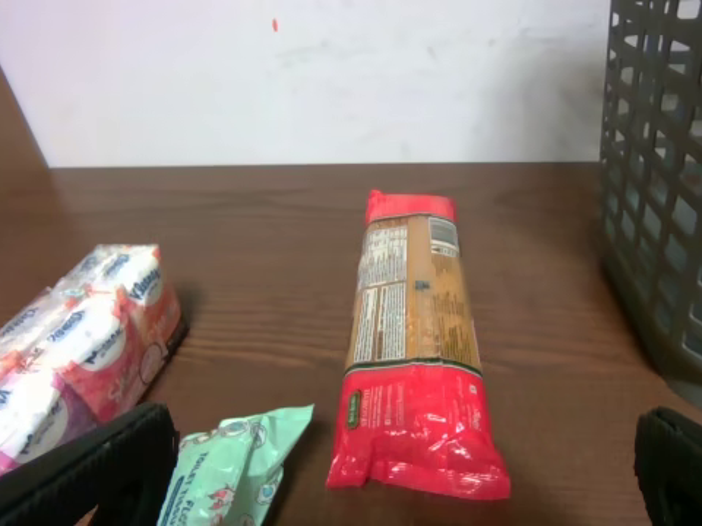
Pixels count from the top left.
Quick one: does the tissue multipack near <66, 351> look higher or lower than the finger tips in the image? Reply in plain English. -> The tissue multipack near <66, 351> is higher in the image.
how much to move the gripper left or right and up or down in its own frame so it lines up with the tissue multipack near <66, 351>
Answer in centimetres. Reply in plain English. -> The alignment correction needed for the tissue multipack near <66, 351> in the gripper's own frame is 18.0 cm left and 8.1 cm down.
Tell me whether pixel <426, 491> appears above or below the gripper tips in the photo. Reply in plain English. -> In the photo, pixel <426, 491> is below the gripper tips.
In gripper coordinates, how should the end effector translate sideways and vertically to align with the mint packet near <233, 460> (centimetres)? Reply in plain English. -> To line the gripper up with the mint packet near <233, 460> in its own frame, it should move 7.8 cm left and 10.5 cm down.
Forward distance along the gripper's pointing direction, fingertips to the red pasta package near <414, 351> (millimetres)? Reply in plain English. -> The approach-axis offset between the TCP and the red pasta package near <414, 351> is 167 mm.
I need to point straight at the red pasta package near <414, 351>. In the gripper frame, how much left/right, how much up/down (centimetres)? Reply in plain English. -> The sideways and vertical offset from the gripper's axis to the red pasta package near <414, 351> is 0.7 cm right and 10.4 cm down.
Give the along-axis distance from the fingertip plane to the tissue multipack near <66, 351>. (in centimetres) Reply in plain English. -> Along the tool axis, the tissue multipack near <66, 351> sits beyond the tool tip by 13.4 cm.
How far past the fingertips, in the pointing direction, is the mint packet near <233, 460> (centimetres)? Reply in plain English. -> To be level with the mint packet near <233, 460>, the gripper must still advance 8.4 cm.
